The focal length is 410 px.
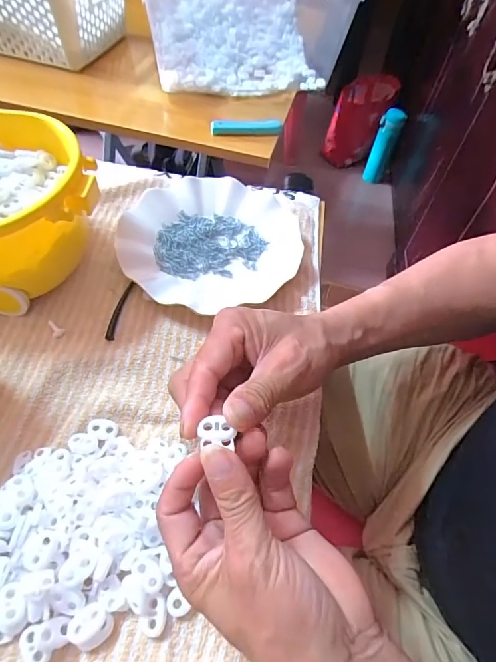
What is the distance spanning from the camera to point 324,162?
55.63 inches

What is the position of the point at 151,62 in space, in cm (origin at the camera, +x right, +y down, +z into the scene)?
(-15.1, -41.9, 62.7)

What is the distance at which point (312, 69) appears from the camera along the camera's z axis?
0.67 metres

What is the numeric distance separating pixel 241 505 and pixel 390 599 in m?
0.24

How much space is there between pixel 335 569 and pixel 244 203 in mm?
363

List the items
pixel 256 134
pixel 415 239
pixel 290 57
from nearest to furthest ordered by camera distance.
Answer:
pixel 256 134 → pixel 290 57 → pixel 415 239

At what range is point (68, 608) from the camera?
240mm

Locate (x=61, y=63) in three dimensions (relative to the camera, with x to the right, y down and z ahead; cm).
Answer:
(-29.1, -41.6, 62.2)

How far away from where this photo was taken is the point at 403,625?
1.096 ft

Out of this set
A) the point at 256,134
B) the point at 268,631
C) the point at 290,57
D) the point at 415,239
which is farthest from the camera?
the point at 415,239

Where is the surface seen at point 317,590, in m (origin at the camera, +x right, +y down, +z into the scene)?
(0.033, 0.123, 0.194)

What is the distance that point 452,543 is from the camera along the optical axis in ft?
1.12

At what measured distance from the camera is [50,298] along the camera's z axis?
37.5 cm

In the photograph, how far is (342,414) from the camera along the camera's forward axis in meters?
0.43

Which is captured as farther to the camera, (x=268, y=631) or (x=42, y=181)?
(x=42, y=181)

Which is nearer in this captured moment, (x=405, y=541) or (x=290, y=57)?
(x=405, y=541)

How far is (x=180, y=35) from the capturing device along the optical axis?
0.66m

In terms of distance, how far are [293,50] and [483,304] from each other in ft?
1.98

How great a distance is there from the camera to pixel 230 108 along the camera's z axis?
2.061 feet

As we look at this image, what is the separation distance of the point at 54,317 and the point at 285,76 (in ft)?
1.80

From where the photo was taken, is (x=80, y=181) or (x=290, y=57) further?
(x=290, y=57)

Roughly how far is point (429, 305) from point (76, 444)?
0.29m

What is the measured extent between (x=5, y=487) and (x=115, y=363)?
4.66 inches
